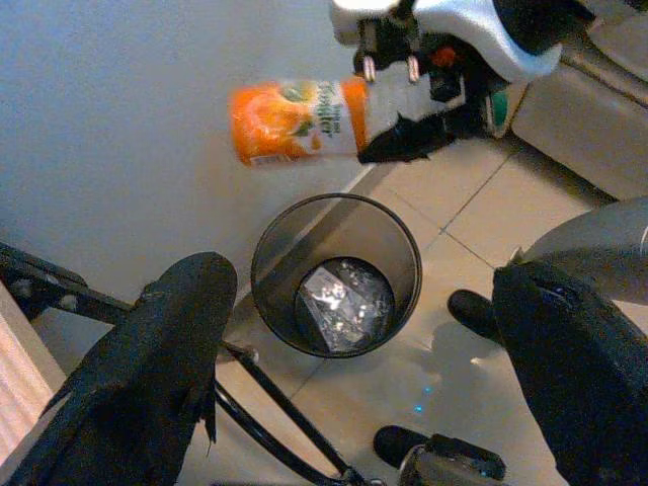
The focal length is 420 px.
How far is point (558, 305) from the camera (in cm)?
7.8
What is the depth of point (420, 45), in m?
0.18
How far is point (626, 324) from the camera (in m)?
0.07
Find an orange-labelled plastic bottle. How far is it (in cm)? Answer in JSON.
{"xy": [303, 120], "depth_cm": 25.9}
